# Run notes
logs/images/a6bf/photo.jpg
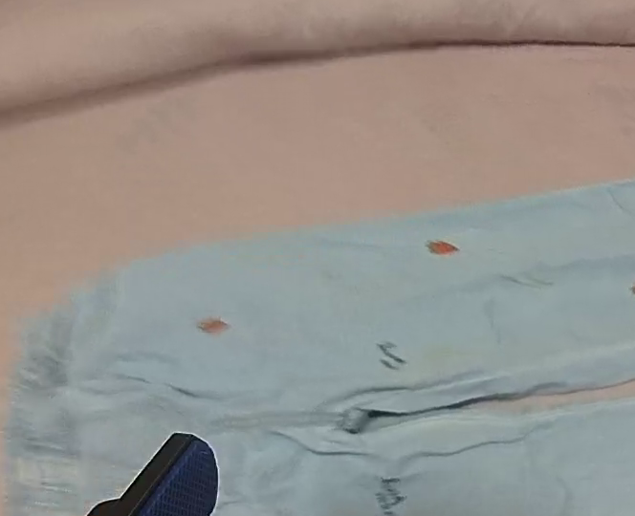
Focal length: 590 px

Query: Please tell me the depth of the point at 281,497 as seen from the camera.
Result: I'd estimate 12.4 inches.
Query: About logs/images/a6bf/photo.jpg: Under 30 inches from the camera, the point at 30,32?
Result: Yes
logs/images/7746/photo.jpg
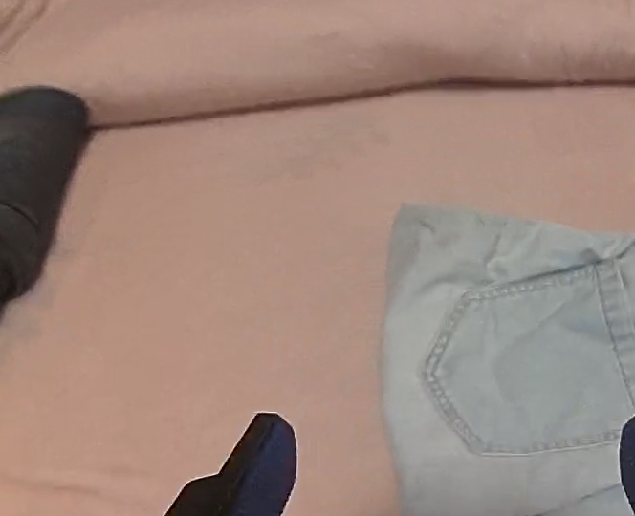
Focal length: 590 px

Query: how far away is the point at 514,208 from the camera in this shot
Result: 16.0 inches, roughly.
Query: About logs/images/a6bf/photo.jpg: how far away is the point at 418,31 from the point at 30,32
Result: I'd say 16.5 inches.
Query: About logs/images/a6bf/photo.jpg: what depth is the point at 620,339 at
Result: 13.8 inches.
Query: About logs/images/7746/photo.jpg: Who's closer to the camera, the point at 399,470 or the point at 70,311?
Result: The point at 399,470 sits closer.
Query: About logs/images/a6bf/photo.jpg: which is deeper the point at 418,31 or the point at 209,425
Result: The point at 418,31 is more distant.
